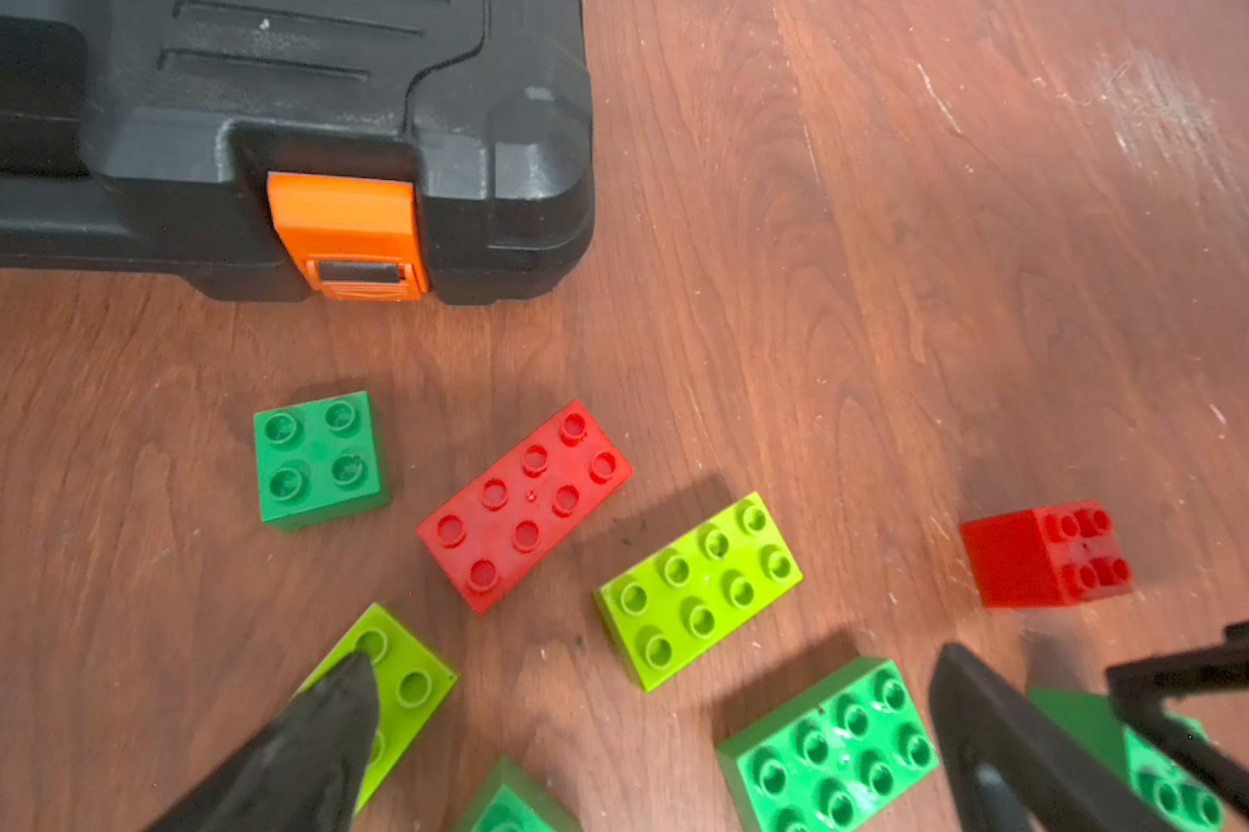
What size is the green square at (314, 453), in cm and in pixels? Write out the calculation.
Actual size: about 3.5 cm
Endpoints: (304, 403), (328, 520)
Apparent size = sqrt((328 - 304)^2 + (520 - 403)^2) = 119 px
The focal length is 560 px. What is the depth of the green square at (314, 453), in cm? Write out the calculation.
Distance from the camera = focal length * actual size / apparent size = 560 * 3.5 / 119 = 16.5 cm
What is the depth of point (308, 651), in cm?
16.9
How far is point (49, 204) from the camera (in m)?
0.151
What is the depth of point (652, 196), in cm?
26.5
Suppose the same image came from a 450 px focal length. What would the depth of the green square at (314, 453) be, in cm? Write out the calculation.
Distance from the camera = focal length * actual size / apparent size = 450 * 3.5 / 119 = 13.2 cm
